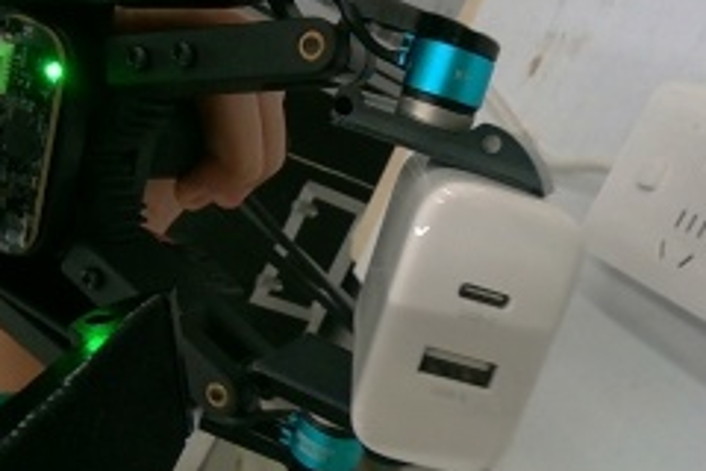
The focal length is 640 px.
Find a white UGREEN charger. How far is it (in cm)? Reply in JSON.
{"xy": [475, 257], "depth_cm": 7.8}
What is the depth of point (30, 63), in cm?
10.2
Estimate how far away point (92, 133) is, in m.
0.12
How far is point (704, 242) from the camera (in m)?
0.25
